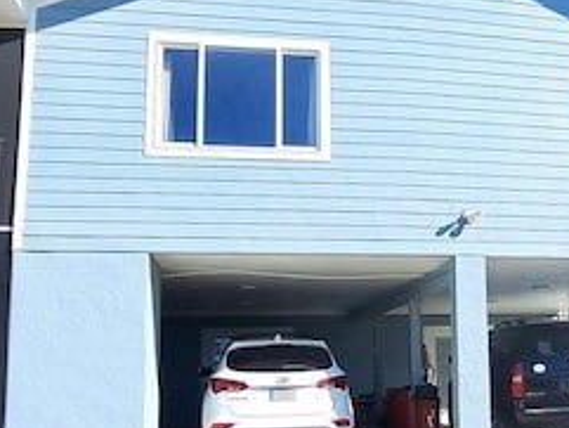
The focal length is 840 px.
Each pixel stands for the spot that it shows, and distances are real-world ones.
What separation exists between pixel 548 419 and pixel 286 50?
5837 mm

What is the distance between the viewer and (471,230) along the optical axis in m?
10.2

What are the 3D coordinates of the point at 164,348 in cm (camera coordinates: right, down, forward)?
(-248, 273, 1714)

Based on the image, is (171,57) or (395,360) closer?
(171,57)

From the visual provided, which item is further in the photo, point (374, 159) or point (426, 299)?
point (426, 299)

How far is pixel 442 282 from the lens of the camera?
37.3 ft

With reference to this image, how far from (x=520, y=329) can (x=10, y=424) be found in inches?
272

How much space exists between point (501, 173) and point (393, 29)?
2.20 meters

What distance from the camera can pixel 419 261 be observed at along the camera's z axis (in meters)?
10.5

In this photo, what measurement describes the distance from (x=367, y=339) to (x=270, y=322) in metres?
2.08

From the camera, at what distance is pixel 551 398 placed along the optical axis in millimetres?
11285

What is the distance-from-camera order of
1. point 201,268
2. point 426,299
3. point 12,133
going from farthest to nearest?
point 426,299 > point 201,268 > point 12,133

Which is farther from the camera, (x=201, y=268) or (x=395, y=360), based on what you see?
(x=395, y=360)

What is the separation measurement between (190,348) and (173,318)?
710 mm

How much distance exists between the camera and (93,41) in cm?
942

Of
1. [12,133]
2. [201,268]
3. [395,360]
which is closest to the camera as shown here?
[12,133]

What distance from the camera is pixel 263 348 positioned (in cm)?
992

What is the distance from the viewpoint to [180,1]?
9.76 meters

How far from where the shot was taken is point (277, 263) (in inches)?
412

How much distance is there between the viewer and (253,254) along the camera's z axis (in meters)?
9.72

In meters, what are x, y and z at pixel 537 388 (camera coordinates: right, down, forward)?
(3.23, 2.23, 11.29)

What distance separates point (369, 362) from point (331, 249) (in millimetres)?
8632

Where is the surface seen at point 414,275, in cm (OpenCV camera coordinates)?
(180, 84, 1199)
